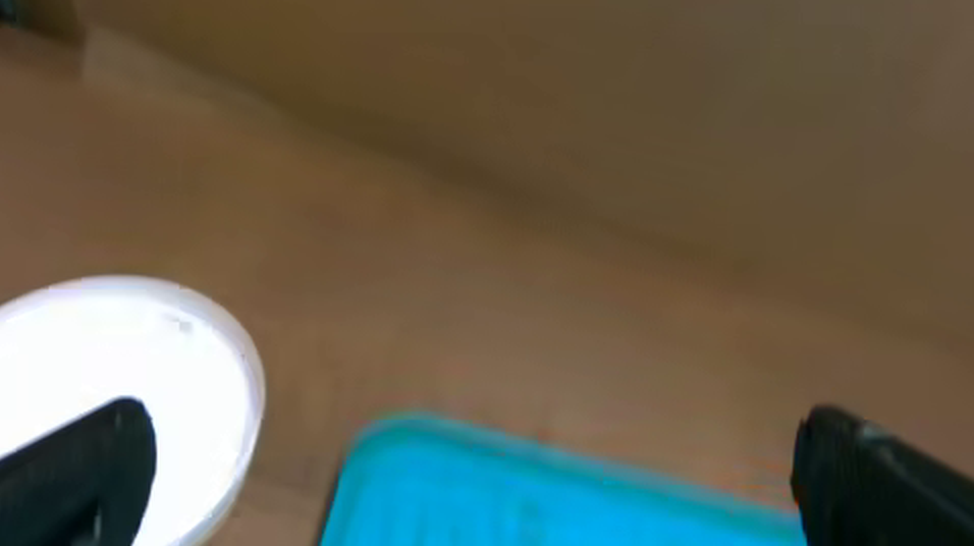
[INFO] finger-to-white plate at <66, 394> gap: 385 millimeters
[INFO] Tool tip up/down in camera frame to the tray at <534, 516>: down
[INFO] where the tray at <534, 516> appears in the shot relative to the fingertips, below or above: below
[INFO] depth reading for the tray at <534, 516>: 424 millimeters
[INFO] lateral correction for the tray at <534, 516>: 38 millimeters right
